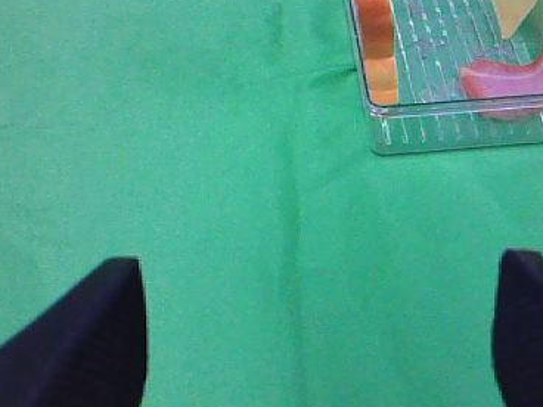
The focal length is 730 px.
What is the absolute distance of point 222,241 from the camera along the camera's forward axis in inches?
16.36

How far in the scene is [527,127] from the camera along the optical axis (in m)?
0.44

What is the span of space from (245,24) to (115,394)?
17.09 inches

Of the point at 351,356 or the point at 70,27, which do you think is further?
the point at 70,27

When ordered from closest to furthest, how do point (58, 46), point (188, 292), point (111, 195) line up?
point (188, 292) → point (111, 195) → point (58, 46)

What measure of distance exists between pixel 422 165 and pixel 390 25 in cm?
8.9

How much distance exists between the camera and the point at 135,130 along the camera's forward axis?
18.28 inches

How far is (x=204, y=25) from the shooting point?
51.6 centimetres

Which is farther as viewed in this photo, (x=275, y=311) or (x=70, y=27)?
(x=70, y=27)

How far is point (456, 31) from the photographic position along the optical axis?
0.50 metres

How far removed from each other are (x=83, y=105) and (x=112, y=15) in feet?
0.29

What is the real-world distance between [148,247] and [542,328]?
0.33 m

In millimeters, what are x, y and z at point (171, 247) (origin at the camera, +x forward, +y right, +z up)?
(416, -55, -24)

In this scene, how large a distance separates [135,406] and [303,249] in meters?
0.29

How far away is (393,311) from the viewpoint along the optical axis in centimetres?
38.6

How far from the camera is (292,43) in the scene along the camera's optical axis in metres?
0.50

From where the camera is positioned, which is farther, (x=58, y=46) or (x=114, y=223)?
(x=58, y=46)

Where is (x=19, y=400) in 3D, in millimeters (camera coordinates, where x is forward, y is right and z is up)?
(81, -26, -20)

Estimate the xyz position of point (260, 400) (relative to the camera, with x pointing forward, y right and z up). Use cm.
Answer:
(36.5, -0.5, -9.3)

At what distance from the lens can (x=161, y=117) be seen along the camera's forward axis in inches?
18.48

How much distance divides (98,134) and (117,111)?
0.070ft

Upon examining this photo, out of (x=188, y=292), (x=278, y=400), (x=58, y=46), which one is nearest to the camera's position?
(x=278, y=400)

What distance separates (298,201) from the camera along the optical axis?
1.402ft
